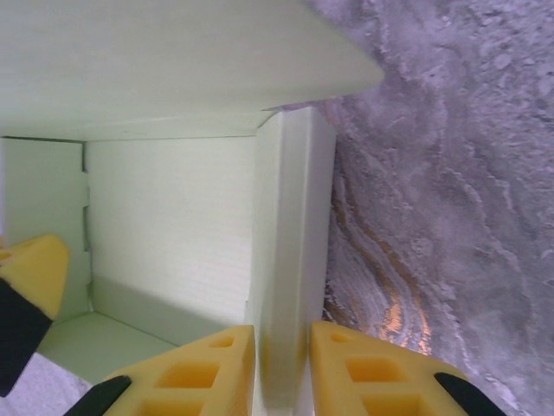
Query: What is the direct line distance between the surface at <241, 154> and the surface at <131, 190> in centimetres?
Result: 7.0 cm
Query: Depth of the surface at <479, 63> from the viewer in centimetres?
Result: 9.7 cm
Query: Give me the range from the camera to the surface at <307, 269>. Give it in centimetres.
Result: 9.5 cm
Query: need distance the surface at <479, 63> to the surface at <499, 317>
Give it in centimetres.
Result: 7.5 cm
